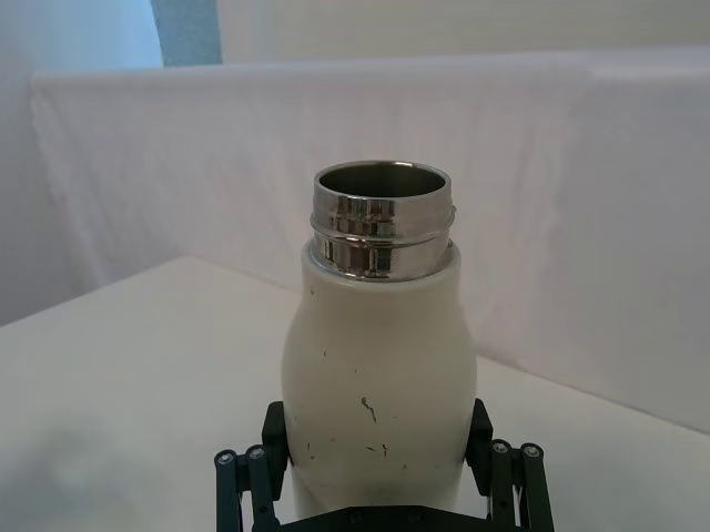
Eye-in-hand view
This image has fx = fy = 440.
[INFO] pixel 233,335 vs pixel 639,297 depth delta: 18.3cm
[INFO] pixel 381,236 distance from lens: 11.3cm
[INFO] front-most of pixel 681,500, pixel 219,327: pixel 681,500
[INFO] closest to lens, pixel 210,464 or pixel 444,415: pixel 444,415
